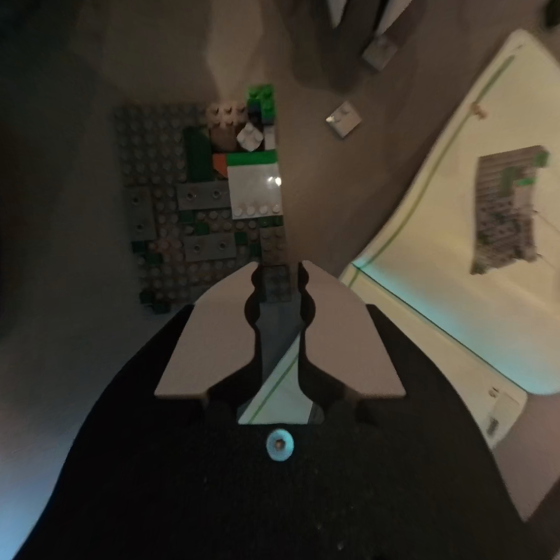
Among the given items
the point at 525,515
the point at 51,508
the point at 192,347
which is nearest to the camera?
the point at 51,508

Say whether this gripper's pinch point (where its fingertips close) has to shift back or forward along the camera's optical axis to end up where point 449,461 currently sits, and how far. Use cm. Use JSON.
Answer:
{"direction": "back", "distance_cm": 9.4}

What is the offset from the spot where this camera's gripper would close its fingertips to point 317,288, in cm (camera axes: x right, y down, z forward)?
(1.6, 1.2, -4.0)

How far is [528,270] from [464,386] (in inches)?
3.65

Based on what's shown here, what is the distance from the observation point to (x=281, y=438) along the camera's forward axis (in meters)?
0.052

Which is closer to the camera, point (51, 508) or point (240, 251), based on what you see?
point (51, 508)

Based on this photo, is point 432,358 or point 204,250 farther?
point 432,358

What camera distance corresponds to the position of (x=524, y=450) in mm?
190

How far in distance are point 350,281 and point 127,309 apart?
15.1 centimetres

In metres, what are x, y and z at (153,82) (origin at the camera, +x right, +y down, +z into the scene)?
(-0.078, -0.122, 0.145)

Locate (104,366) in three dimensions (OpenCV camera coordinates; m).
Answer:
(-0.118, 0.058, 0.158)

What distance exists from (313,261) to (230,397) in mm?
112

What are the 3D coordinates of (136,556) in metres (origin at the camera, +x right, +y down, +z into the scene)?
(-0.022, 0.043, 0.037)

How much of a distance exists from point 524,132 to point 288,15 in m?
0.178

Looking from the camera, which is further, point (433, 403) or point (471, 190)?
point (471, 190)

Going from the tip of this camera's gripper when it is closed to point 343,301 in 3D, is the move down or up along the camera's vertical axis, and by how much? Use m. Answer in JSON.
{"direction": "down", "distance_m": 0.017}

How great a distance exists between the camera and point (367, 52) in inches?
5.99

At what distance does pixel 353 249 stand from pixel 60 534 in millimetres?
166

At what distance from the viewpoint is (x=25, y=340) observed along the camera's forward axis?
152 millimetres

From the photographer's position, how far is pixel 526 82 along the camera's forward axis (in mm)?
162

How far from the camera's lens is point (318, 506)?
41mm

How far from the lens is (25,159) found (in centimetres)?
14.3

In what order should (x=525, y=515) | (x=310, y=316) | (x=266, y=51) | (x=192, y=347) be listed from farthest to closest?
1. (x=525, y=515)
2. (x=266, y=51)
3. (x=310, y=316)
4. (x=192, y=347)

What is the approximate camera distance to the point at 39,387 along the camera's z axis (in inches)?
6.11

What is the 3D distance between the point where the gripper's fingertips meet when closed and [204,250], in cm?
5.0

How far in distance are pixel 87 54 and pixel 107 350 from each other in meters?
0.183

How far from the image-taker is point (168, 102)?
14.7cm
